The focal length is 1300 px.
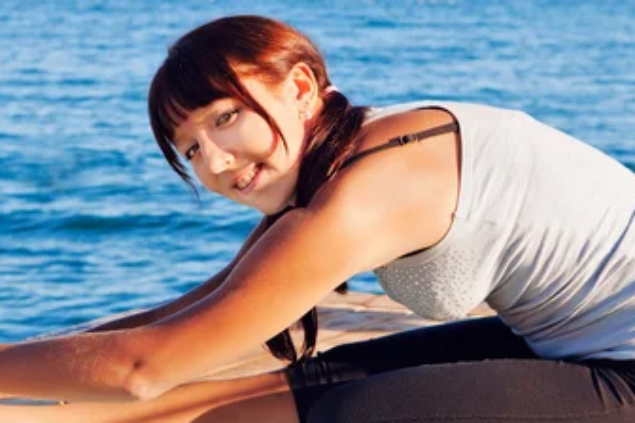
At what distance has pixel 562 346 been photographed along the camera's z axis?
2.69 m

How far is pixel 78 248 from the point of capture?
1192cm

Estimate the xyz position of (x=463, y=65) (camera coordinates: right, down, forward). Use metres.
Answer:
(3.71, -3.71, 33.09)

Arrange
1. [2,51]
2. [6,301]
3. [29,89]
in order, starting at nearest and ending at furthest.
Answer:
[6,301], [29,89], [2,51]

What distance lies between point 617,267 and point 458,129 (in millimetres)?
418

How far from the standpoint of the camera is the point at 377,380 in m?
2.67

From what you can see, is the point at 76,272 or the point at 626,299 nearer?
the point at 626,299

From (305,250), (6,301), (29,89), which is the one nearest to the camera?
(305,250)

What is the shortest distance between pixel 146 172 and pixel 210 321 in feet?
46.2

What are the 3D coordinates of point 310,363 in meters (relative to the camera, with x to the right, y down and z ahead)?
(-0.01, 0.34, 2.95)

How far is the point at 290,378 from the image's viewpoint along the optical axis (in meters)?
2.93

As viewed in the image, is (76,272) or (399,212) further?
(76,272)

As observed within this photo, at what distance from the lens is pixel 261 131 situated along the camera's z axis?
97.2 inches

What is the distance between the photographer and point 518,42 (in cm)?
4118

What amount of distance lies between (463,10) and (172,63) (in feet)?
205

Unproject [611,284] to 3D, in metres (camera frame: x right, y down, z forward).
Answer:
(0.58, 0.14, 2.56)

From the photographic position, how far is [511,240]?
8.18ft

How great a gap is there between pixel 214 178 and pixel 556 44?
1530 inches

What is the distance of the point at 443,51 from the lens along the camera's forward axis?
36784mm

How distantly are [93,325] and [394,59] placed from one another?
3057cm

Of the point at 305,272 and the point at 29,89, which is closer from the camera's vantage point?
the point at 305,272

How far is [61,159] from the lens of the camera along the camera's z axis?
17327mm

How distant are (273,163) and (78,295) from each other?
7.48 meters
